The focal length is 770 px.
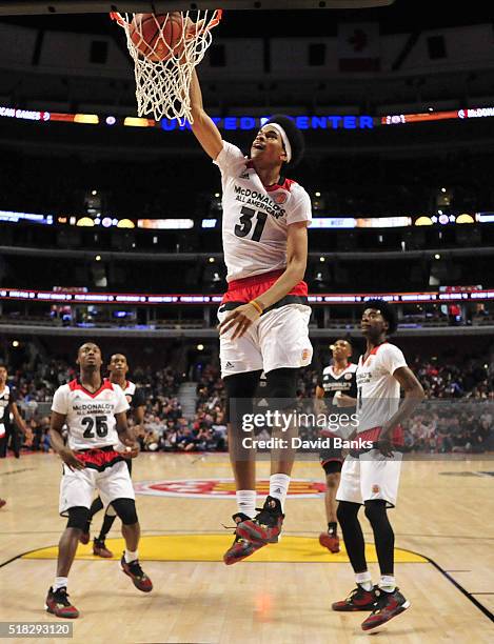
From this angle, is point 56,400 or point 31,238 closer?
point 56,400

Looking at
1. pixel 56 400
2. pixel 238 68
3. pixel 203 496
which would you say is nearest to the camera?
pixel 56 400

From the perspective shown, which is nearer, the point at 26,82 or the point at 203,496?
the point at 203,496

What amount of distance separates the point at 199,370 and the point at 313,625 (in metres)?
38.1

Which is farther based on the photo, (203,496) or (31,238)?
(31,238)

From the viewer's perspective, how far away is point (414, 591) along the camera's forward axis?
7250 mm

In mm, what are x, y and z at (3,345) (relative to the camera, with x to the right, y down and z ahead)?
(-13273, 1293, 42156)

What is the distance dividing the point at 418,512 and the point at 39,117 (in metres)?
38.3

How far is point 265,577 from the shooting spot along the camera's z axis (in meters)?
7.84

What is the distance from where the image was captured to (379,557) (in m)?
6.38

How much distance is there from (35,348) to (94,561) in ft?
118

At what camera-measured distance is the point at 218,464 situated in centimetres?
2230

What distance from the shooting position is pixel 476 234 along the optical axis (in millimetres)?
45812

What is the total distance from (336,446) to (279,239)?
5.41m

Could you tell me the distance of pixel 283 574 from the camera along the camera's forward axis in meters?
7.98

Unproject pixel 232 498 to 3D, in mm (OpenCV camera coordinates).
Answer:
(-272, 3250, 14234)

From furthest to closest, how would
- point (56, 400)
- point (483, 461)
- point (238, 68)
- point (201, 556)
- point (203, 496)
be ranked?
point (238, 68) → point (483, 461) → point (203, 496) → point (201, 556) → point (56, 400)

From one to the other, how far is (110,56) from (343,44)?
13.3m

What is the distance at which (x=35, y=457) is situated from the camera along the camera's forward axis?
2425 centimetres

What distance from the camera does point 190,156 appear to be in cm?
4803

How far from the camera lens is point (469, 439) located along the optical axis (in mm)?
25734

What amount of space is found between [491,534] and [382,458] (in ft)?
16.3

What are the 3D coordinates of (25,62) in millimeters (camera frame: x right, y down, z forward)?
(-12094, -14196, 42250)
